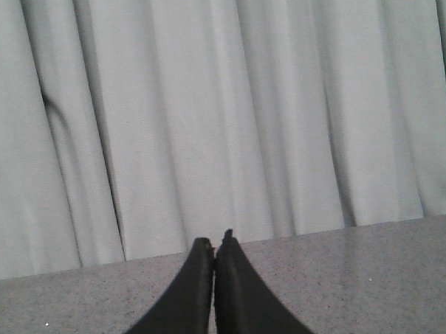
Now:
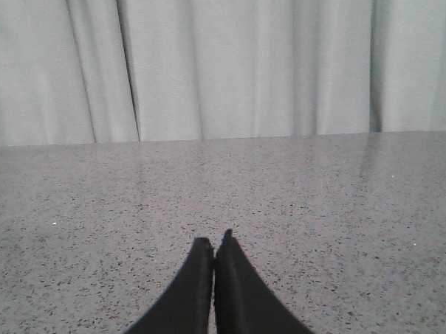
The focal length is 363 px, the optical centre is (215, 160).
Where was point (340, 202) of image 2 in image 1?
[325, 317]
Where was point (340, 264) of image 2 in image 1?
out of view
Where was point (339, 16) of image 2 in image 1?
[298, 130]
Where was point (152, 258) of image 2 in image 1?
out of view
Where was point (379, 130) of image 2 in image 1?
[354, 225]
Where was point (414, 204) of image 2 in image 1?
[394, 312]
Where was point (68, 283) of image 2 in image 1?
out of view
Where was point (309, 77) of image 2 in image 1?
[280, 182]
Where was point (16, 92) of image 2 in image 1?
[3, 227]
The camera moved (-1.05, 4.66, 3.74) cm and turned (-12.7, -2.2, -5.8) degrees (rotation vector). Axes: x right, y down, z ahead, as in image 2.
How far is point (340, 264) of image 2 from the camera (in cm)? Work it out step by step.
Same point in image 1: out of view, so can't triangulate
Estimated depth ≈ 28.2 cm
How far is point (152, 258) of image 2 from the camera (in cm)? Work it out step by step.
Same point in image 1: out of view, so can't triangulate
Estimated depth ≈ 29.3 cm
